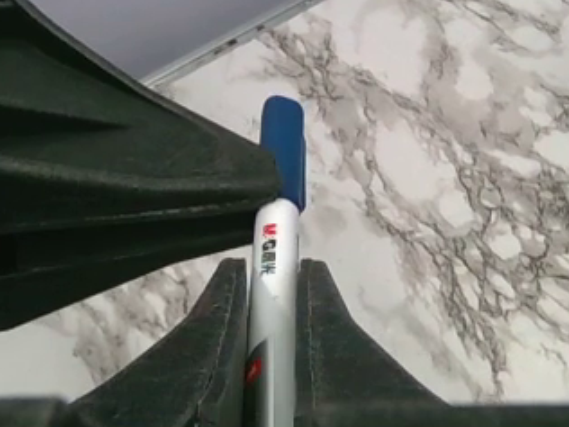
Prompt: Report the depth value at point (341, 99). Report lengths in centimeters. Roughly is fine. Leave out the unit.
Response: 58

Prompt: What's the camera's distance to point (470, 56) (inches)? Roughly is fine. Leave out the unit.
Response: 23

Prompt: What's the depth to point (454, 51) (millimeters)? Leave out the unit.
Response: 597

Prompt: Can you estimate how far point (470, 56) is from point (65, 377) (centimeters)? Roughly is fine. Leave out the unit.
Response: 41

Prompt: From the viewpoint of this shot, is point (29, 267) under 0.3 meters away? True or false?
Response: true

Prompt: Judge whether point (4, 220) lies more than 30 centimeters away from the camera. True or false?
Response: false

